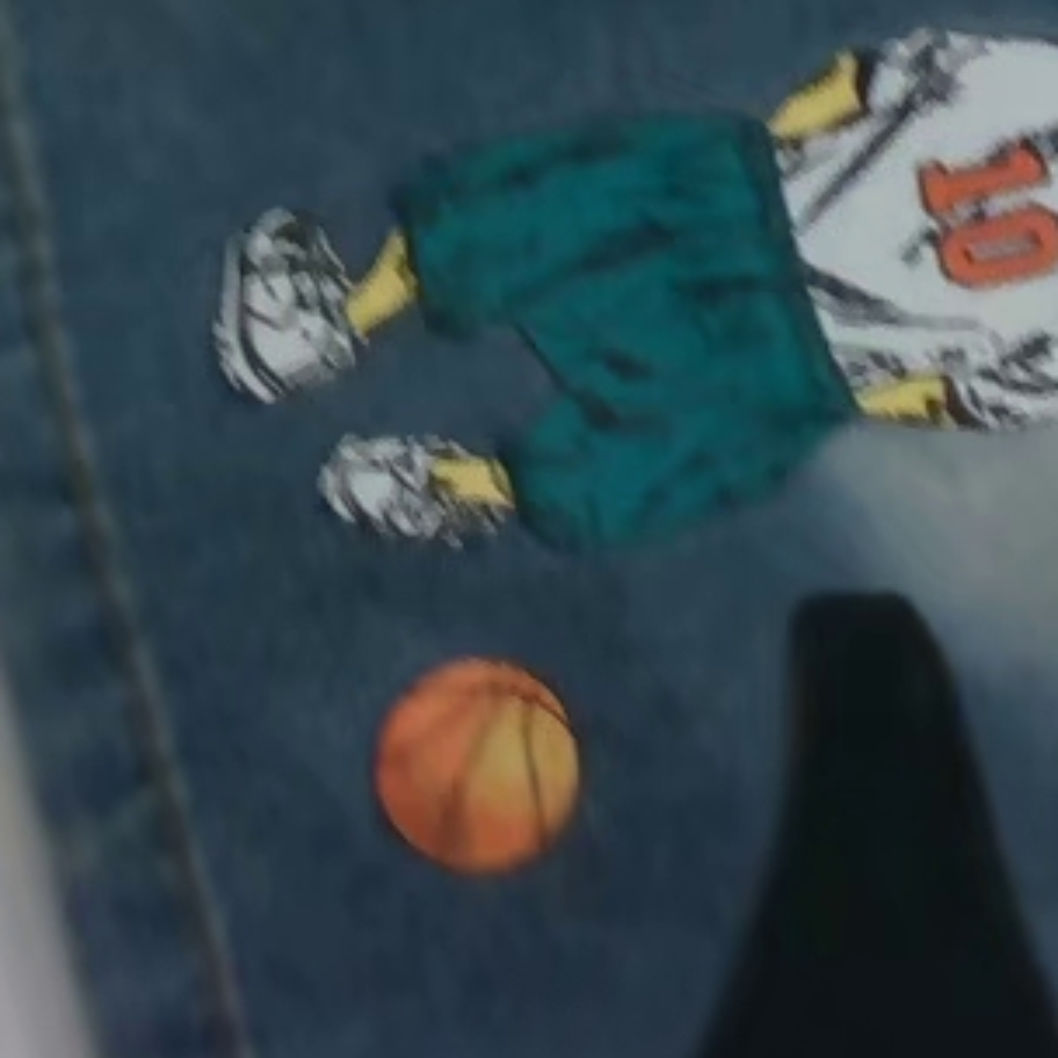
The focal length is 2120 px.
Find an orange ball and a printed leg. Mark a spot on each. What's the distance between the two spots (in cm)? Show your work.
Orange ball: at (478, 763), depth: about 26.2 cm
Printed leg: at (788, 269), depth: about 28.2 cm
Gap in the image plane: about 7.3 cm
Depth gap = 28.2 - 26.2 = 2.0 cm
Distance = sqrt(gap in the image plane^2 + depth gap^2) = sqrt(7.3^2 + 2.0^2) = 7.6 cm
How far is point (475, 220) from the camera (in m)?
0.274
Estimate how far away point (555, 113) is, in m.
0.279
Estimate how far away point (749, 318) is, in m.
0.280
